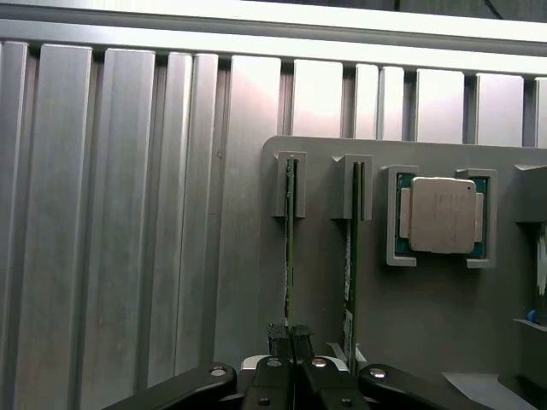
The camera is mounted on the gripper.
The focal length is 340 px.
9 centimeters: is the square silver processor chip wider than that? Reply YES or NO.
NO

